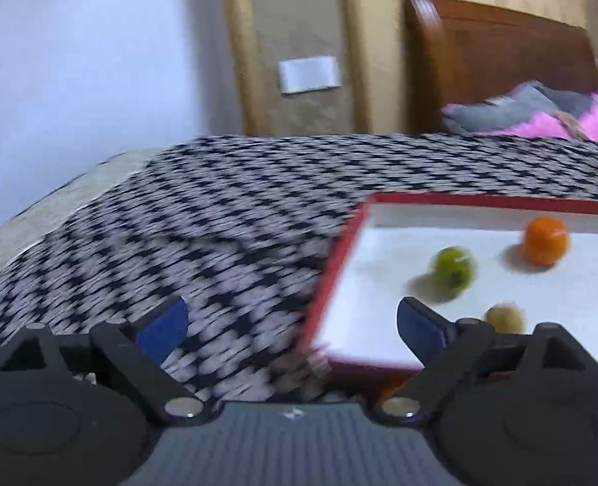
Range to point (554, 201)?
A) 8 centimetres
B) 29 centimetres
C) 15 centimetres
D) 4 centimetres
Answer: B
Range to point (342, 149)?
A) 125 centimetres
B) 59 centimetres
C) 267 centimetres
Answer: B
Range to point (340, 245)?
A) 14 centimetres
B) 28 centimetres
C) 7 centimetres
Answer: B
